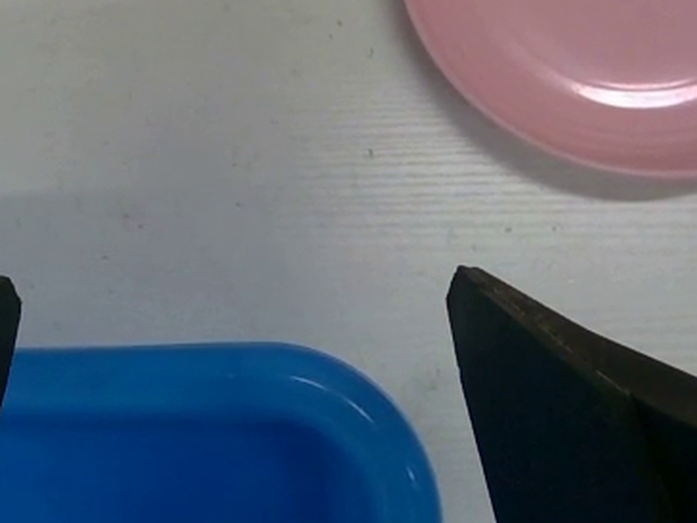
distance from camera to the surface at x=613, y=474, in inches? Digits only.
3.4

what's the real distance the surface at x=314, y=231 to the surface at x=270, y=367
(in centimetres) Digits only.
13.2

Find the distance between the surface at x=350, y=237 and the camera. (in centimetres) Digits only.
31.7

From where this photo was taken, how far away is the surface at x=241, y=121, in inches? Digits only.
12.7

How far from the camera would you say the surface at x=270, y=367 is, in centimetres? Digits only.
19.2

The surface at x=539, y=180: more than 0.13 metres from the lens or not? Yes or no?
Yes.

